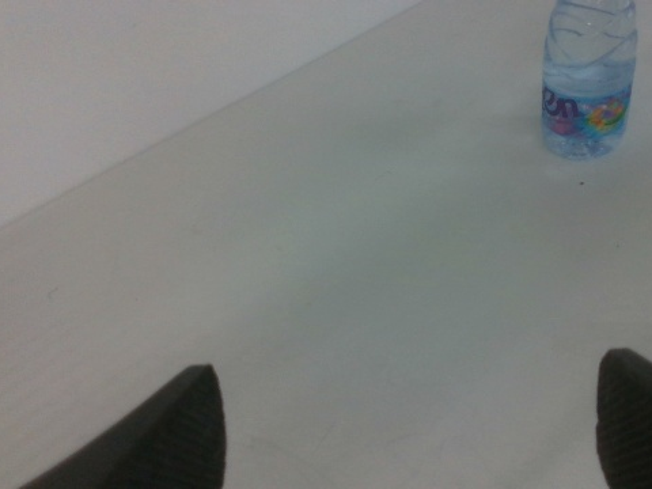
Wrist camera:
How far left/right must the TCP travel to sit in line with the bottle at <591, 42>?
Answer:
I'd say 12.6 centimeters right.
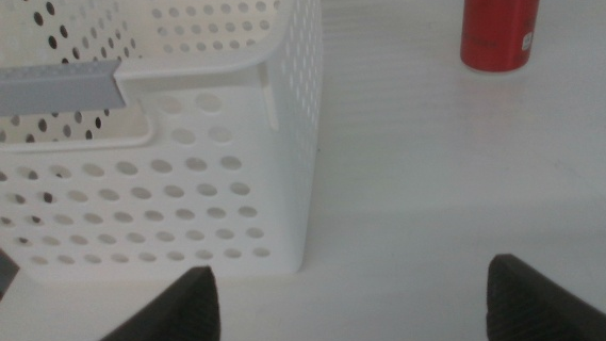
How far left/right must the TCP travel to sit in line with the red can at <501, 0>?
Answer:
I'd say 11.4 centimeters right.
